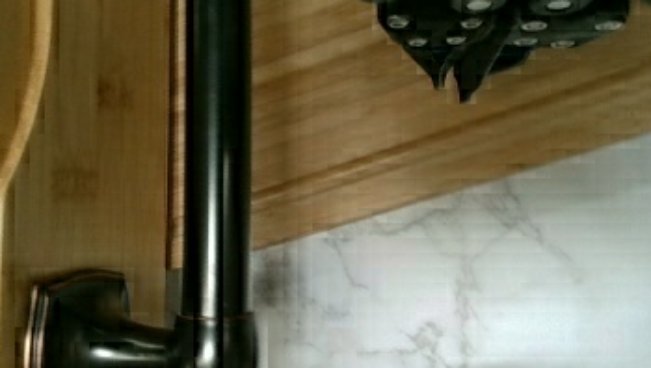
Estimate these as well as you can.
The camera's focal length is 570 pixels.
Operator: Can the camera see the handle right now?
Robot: Yes
